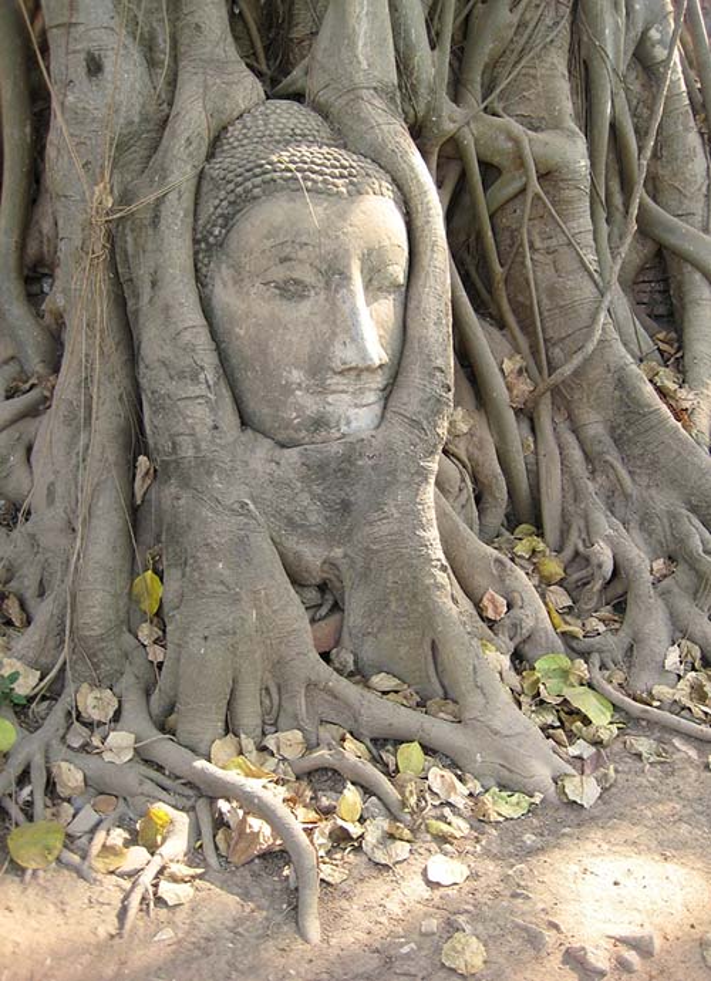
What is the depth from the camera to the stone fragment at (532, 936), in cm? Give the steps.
Edges: (516, 919), (545, 951)
Physical span parallel to the image plane ≈ 10.3 cm
Apparent span = √((545 − 516)² + (951 − 919)²) = 43 px
Focal length ≈ 900 px
Distance from the camera = focal length × physical span ÷ apparent span = 900 × 10.3 ÷ 43 = 215.6 cm
